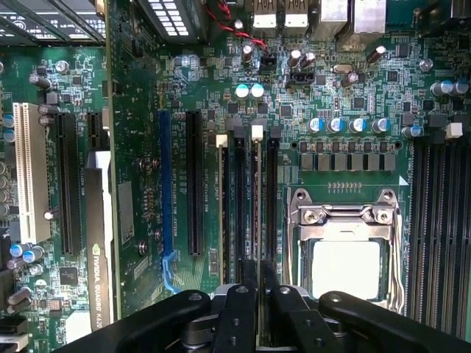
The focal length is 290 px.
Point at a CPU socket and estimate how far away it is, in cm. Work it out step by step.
Pixel: (344, 258)
Endpoints: (288, 250), (401, 250)
Size in pixels = 401 - 288 = 113 px
Real size: about 7.2 cm
Depth = focal length * real size / size in pixels = 290 * 7.2 / 113 = 18.5 cm
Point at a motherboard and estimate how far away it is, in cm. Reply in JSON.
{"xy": [353, 95], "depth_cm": 18.1}
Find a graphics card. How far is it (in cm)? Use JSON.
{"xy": [100, 243], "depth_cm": 11.9}
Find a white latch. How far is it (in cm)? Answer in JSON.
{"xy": [255, 133], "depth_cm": 16.5}
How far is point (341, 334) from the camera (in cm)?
9.5
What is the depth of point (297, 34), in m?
0.175
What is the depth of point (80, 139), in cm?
18.6
